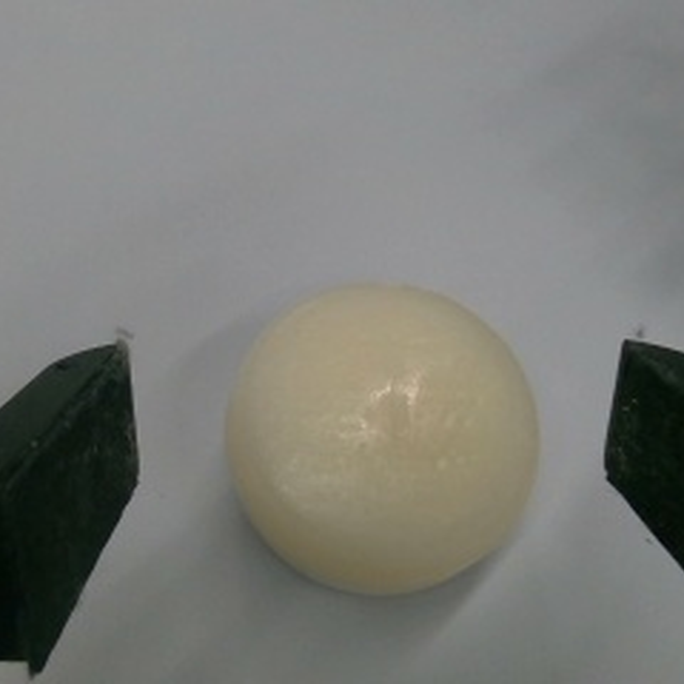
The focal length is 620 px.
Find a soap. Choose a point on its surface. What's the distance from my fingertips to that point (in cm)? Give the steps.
Where the fingertips would meet: at (364, 377), depth ≈ 11.2 cm
Soap: at (383, 434), depth ≈ 12.0 cm
Forward = object depth - fingertip depth = 12.0 - 11.2 = 0.8 cm
Right of the fingertips ≈ 0.5 cm
Down from the fingertips ≈ 1.2 cm
Total distance = √(forward² + right² + down²) = √(0.8² + 0.5² + 1.2²) = 1.5 cm
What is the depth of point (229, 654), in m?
0.128
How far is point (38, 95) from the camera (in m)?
0.214
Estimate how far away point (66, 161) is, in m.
0.199
